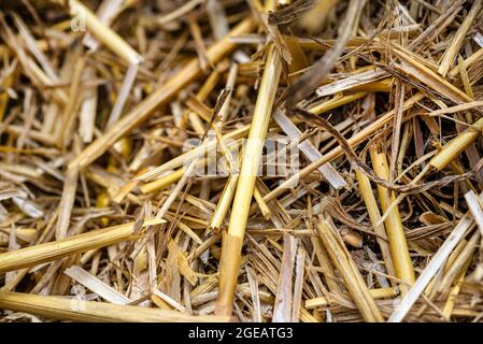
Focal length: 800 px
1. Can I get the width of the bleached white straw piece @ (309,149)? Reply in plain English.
0.3 cm wide.
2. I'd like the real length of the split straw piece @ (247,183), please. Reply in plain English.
Maybe 5.7 cm.
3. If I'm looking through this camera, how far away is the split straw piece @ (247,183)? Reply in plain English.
It's roughly 16.7 cm from the lens.
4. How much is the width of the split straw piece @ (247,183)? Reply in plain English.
My estimate is 0.3 cm.
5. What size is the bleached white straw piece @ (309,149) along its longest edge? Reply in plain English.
I make the bleached white straw piece @ (309,149) about 2.2 cm.
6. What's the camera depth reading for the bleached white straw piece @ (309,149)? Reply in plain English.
It's roughly 17.2 cm from the lens.
